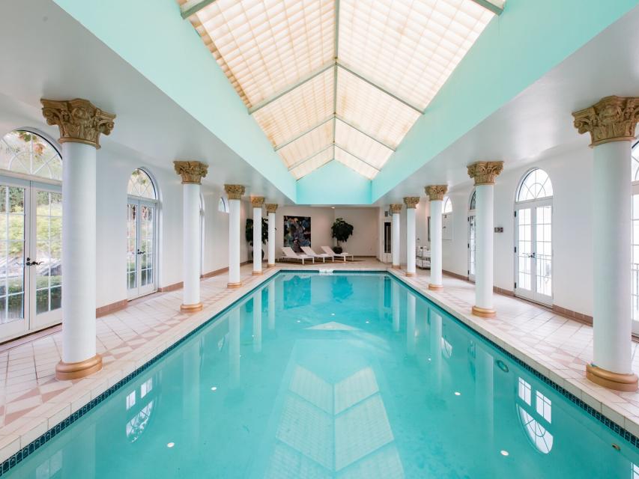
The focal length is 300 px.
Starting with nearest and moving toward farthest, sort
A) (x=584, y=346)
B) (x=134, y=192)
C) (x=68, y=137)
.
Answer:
1. (x=68, y=137)
2. (x=584, y=346)
3. (x=134, y=192)

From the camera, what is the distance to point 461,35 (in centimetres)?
454

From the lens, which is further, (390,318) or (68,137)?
(390,318)

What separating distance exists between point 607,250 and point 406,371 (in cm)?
276

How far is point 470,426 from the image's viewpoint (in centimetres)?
303

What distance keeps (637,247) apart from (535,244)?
238 cm

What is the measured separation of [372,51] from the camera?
19.1ft

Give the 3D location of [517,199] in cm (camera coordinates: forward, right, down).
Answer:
(820, 525, -106)

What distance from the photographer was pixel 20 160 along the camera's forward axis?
186 inches

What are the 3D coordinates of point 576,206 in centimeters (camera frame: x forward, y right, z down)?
(624, 517, -65)

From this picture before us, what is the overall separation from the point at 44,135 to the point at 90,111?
103 inches

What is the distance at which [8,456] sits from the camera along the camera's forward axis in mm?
2315

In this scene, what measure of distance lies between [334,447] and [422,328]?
3.99 m

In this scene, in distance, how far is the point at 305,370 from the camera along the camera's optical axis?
13.8 feet

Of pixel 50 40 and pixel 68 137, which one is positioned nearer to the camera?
pixel 50 40

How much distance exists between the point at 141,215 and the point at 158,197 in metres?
0.82

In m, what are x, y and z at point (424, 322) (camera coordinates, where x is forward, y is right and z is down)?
(6.66, 2.28, 1.81)

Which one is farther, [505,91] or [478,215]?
[478,215]

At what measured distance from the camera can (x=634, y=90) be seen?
3197 mm

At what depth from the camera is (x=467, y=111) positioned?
4.46m

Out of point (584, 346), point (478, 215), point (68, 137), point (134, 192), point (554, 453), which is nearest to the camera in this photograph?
point (554, 453)

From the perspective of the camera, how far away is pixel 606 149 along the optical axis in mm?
3485

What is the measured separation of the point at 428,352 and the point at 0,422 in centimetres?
511
